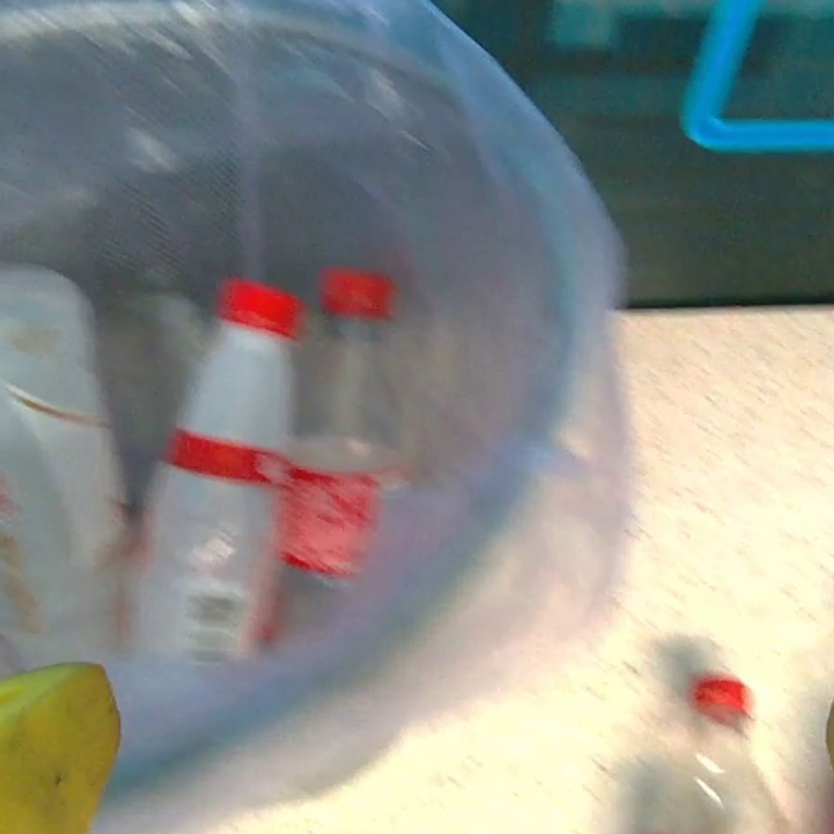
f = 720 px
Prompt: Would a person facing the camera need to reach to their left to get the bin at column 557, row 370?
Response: yes

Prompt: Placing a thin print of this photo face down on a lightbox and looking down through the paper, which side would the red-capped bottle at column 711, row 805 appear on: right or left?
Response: left

